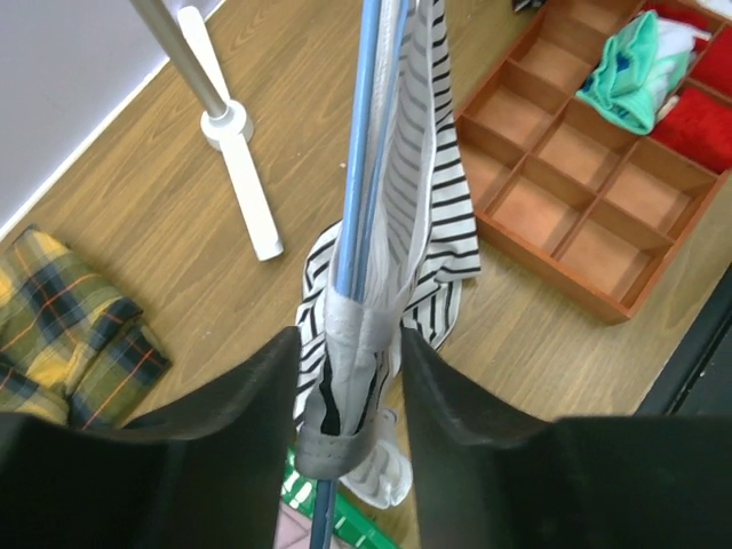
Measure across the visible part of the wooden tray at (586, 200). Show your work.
Physical size: about 26.1 cm
Edges: (493, 72), (701, 213)
Size in pixels = sqrt((701 - 493)^2 + (213 - 72)^2) = 251 px
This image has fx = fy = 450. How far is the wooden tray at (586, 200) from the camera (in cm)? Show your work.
Distance from the camera = focal length * physical size / size in pixels = 450 * 26.1 / 251 = 46.8 cm
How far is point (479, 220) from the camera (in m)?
0.460
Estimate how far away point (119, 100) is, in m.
0.593
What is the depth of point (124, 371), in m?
0.471
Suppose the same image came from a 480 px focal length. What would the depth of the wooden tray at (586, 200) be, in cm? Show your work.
Distance from the camera = focal length * physical size / size in pixels = 480 * 26.1 / 251 = 49.9 cm
